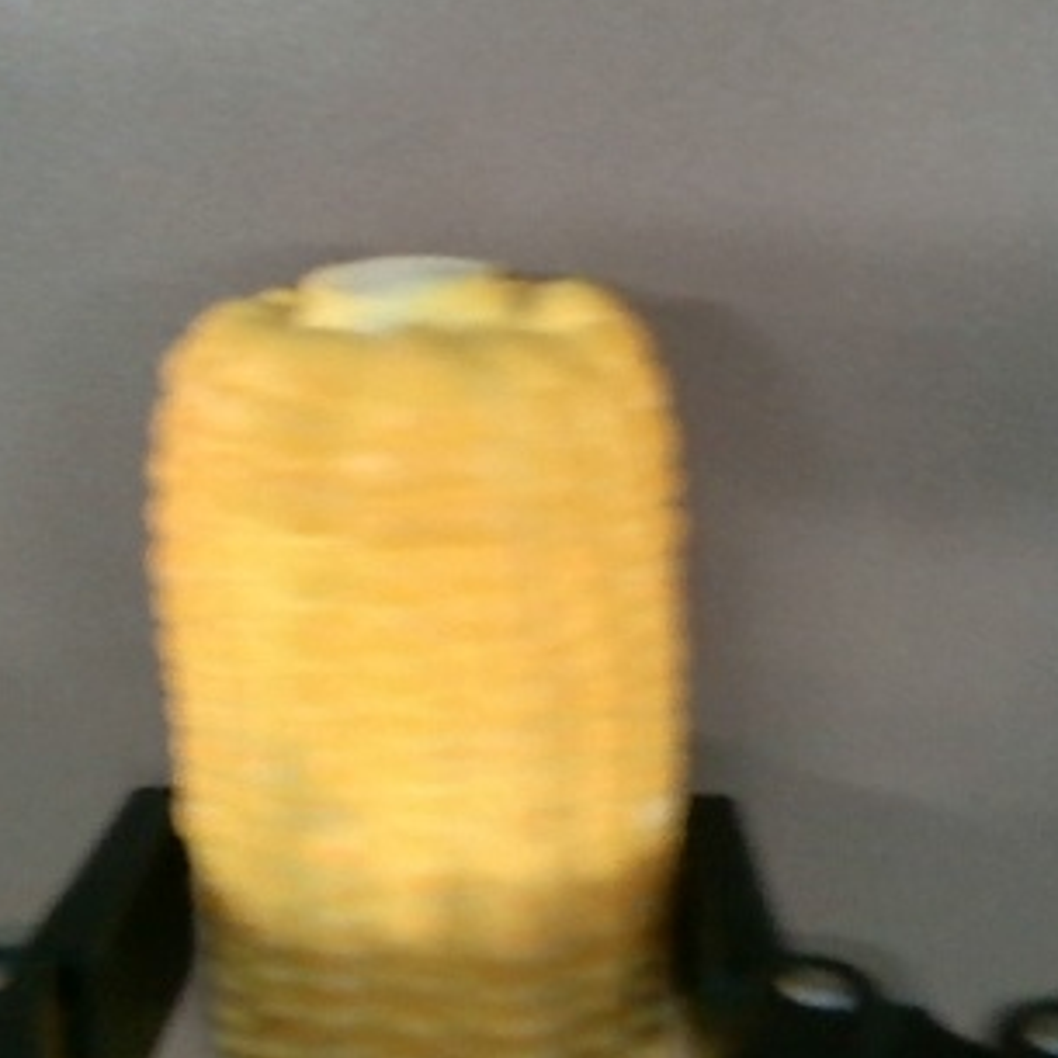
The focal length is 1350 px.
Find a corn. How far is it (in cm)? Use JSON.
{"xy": [417, 522], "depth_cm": 11.5}
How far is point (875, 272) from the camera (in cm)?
14.7
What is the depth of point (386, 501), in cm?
11.5
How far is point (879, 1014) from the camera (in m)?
0.110
